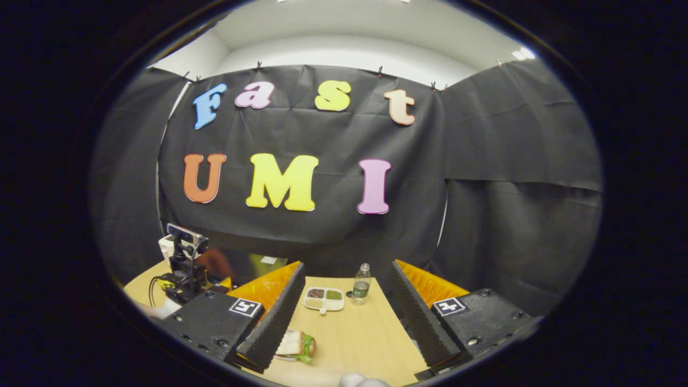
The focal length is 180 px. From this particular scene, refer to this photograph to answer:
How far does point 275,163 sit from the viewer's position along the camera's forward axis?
0.735m

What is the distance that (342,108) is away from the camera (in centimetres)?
76.5

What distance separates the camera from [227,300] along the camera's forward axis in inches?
2.39

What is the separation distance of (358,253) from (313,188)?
0.419 meters

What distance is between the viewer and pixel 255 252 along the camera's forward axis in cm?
72.0

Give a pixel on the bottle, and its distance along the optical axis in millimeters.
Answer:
(362,283), 528 millimeters

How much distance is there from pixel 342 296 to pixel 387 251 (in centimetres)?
36.7

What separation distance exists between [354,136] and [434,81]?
89.4 cm

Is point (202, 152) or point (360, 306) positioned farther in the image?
point (202, 152)

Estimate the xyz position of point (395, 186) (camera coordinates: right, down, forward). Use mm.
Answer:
(245, -59, 816)

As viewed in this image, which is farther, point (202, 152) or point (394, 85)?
point (394, 85)

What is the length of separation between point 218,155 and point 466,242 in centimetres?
131.2

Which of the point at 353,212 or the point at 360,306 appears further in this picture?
the point at 353,212

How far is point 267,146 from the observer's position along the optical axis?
722mm

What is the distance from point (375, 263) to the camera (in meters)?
0.824

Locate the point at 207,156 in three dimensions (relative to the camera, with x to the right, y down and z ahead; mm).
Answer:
(-716, -240, 651)

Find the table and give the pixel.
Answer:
[349,334]

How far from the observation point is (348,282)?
69.9 centimetres

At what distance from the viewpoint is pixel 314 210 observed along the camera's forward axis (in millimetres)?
770
